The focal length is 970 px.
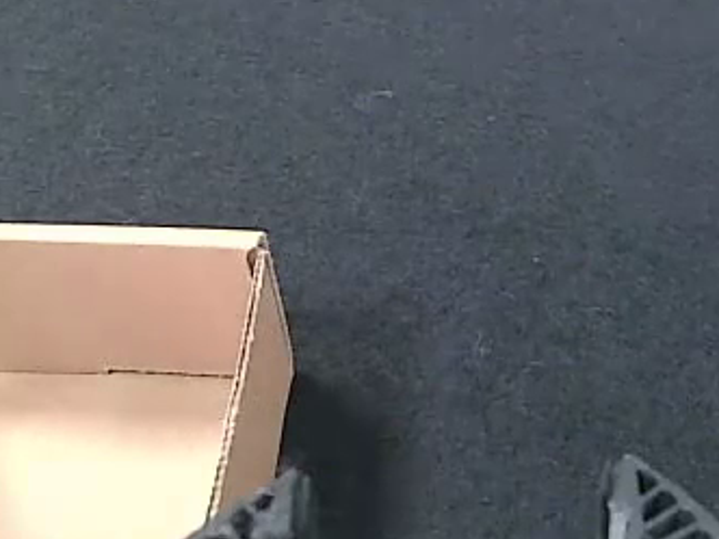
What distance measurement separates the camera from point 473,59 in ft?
1.170

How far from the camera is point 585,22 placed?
1.200 ft

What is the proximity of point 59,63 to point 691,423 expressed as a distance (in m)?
0.258

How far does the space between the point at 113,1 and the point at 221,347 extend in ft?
0.630

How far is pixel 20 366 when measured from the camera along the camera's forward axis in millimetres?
281

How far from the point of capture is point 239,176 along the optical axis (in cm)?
32.8

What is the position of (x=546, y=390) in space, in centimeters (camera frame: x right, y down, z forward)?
(5.1, 3.3, 26.2)

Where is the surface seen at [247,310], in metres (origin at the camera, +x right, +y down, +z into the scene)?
(-0.028, 0.010, 0.249)

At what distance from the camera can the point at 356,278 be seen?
0.966ft

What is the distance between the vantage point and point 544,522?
0.236m

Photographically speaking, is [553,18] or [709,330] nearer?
[709,330]

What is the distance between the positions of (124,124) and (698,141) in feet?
0.637

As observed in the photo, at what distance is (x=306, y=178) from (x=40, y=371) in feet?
0.337

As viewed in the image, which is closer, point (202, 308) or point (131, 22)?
point (202, 308)

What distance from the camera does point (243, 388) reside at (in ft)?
0.705

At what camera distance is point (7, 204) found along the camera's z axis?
12.90 inches

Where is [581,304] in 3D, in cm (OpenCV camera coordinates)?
(6.5, 1.0, 28.1)

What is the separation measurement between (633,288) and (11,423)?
179 millimetres

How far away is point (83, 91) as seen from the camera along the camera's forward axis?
1.188 ft

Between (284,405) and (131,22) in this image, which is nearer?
(284,405)

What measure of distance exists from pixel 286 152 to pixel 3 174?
94mm
